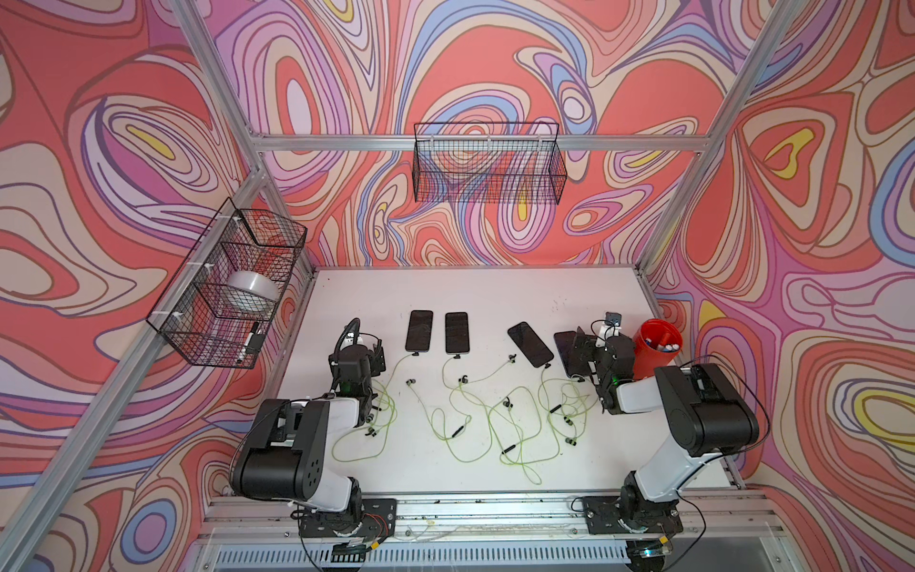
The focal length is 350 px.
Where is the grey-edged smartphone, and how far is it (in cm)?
(456, 323), 107.5 cm
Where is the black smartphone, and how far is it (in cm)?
(536, 352), 101.6 cm
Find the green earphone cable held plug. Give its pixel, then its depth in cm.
(573, 442), 84.8 cm
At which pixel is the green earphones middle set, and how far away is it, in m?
(516, 426), 0.878 m
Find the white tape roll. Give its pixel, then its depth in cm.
(252, 283), 75.1 cm
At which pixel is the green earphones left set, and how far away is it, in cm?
(471, 439), 86.3 cm
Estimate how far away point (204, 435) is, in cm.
75.9
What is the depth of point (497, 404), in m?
0.913
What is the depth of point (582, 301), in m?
1.134
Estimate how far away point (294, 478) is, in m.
0.438
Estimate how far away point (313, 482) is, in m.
0.465
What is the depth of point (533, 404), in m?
0.908
